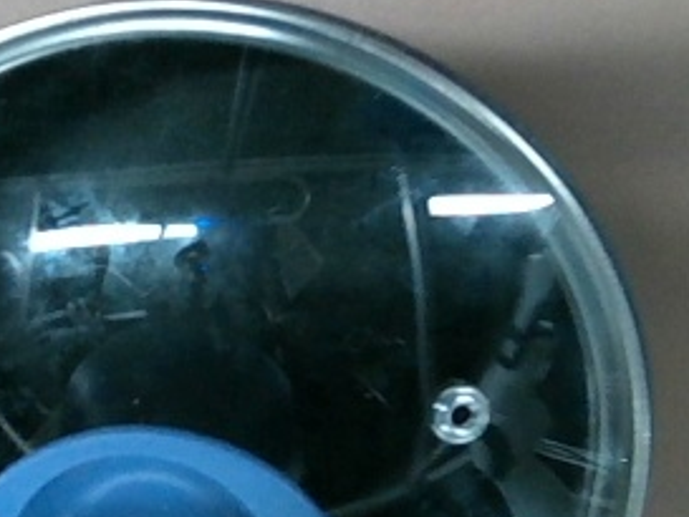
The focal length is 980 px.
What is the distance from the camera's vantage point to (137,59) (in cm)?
16.7

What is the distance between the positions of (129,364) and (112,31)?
0.191 feet

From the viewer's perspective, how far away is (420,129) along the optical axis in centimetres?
17.5

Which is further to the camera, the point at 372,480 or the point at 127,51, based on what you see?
the point at 372,480

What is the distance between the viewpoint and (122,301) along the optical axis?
0.571ft

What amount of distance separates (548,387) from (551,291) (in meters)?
0.019

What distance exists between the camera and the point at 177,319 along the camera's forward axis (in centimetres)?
17.4

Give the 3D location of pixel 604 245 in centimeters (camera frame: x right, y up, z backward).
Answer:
(4.6, 0.3, -18.3)

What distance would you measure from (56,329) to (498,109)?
0.290 feet

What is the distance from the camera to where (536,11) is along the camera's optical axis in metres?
0.249

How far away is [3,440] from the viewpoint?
178 millimetres

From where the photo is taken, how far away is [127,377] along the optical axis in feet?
0.559

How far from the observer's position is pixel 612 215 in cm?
26.7

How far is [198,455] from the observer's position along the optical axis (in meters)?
0.142

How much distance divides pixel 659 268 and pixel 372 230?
122 mm

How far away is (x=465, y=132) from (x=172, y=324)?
62 mm

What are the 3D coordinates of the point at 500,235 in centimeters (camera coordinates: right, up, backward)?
(2.7, 0.4, -18.1)

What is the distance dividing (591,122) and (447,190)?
0.095 meters

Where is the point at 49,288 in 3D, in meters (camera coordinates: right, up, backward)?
(-0.054, -0.006, -0.174)
